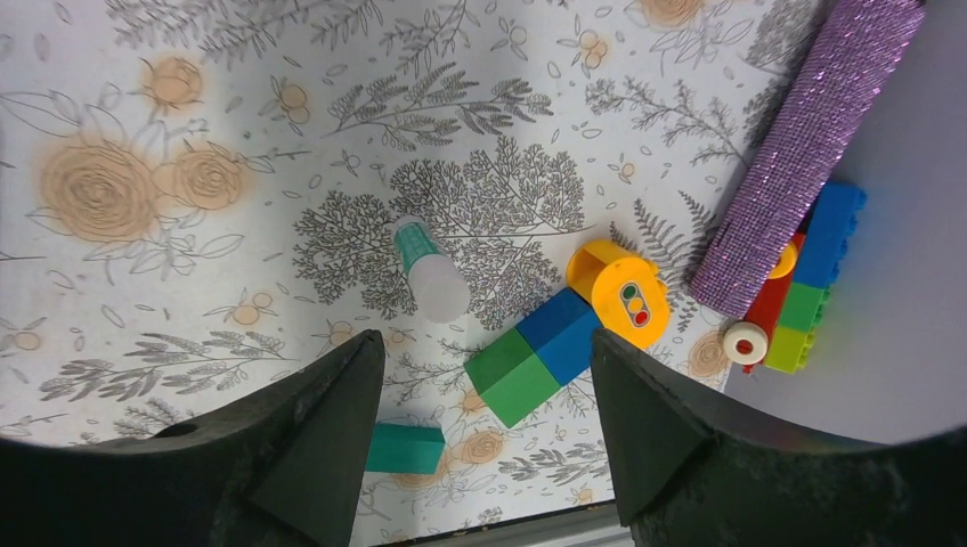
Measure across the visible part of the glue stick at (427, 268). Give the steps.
True size ~ 1.8 cm
Edge pixels: (407, 279), (449, 258)
Apparent size = sqrt((449 - 407)**2 + (279 - 258)**2) = 47 px
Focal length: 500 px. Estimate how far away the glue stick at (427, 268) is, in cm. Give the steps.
Depth = focal length * true size / apparent size = 500 * 1.8 / 47 = 19.1 cm
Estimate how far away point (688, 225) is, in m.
0.304
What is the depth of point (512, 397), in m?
0.272
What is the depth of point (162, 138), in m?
0.204
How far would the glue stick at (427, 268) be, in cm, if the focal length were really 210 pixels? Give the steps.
Depth = focal length * true size / apparent size = 210 * 1.8 / 47 = 8.0 cm
